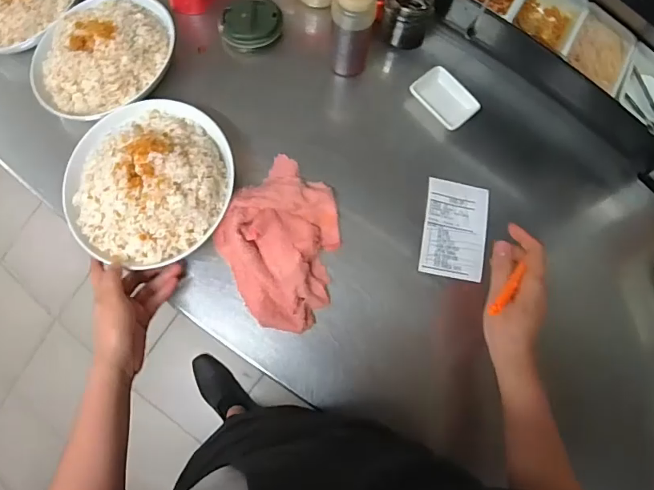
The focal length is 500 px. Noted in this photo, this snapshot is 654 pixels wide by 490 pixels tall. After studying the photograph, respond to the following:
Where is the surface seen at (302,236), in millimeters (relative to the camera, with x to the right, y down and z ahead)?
(-27, -10, 550)

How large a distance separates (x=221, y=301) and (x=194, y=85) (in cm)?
29.3

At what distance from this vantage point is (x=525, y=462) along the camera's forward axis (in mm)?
400

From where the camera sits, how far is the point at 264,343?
548 mm

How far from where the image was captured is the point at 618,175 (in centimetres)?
63.0

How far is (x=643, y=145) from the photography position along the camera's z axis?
0.628m

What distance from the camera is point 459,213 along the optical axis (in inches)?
23.25

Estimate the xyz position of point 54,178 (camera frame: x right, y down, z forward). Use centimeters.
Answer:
(-39.4, -9.9, 63.6)

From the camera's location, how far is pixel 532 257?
0.486 meters

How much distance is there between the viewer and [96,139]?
1.769ft

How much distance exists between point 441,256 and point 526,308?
14.3 centimetres

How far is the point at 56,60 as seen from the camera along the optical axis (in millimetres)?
539

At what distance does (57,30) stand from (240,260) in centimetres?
41.4

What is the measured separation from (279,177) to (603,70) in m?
0.475

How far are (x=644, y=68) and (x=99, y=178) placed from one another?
758 mm

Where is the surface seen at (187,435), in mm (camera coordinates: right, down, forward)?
(-372, 517, 1232)

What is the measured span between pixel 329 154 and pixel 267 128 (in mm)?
87

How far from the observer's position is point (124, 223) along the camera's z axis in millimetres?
508
